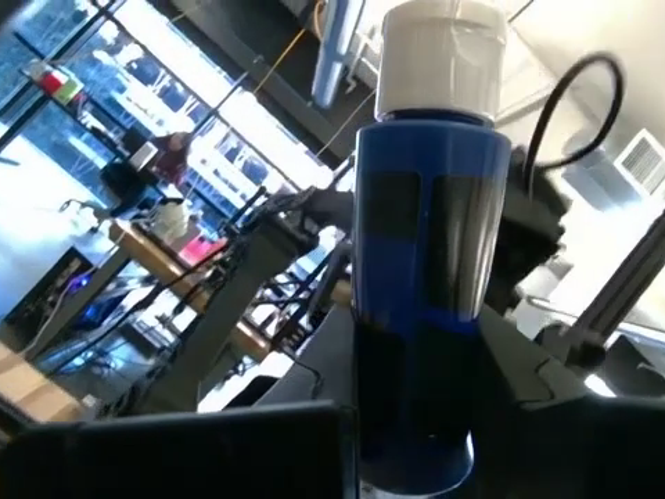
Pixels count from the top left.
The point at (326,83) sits 143 in from the camera.
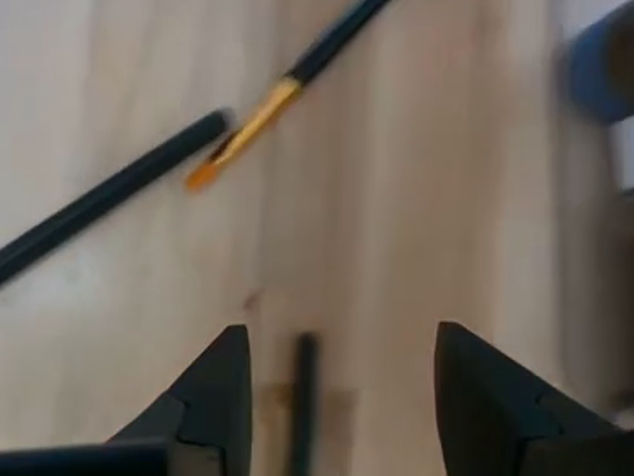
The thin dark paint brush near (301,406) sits 6 in from the camera.
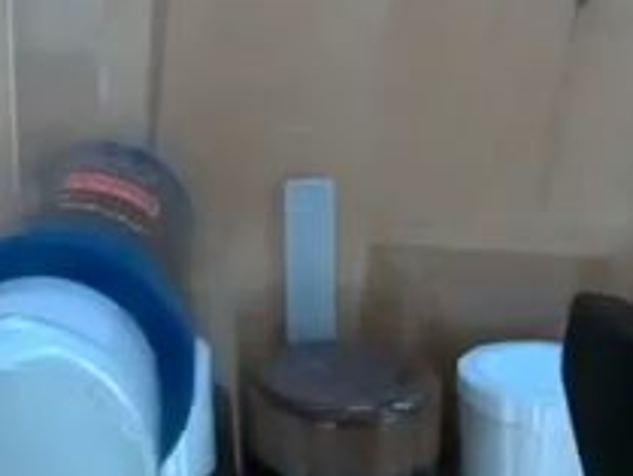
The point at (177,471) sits 7 in from the camera.
